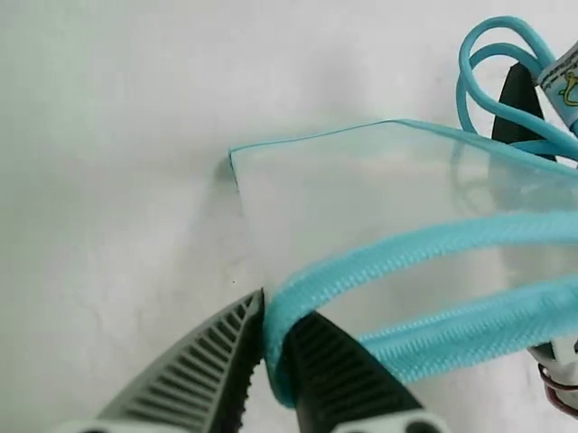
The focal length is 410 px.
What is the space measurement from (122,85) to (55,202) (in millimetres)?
85

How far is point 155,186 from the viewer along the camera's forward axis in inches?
10.40

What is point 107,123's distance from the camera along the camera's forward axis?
259 millimetres

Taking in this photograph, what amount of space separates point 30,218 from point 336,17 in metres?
0.232

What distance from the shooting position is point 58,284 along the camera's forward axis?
0.266 metres

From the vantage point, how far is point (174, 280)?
0.887ft

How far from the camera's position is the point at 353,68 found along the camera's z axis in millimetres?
266

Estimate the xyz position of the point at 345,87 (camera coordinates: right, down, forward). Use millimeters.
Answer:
(43, -80, 267)

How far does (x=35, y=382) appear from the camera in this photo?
0.270 m

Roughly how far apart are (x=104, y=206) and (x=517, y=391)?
12.31 inches

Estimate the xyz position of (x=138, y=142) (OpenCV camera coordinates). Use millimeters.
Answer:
(-89, -43, 261)

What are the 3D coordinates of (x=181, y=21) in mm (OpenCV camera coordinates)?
(-61, -118, 257)

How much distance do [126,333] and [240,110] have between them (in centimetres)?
16.4

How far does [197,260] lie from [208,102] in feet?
0.336

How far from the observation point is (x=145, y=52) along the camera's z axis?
0.257 meters

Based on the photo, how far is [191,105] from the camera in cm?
26.1

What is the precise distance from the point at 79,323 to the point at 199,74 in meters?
0.178

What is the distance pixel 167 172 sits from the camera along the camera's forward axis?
264 mm
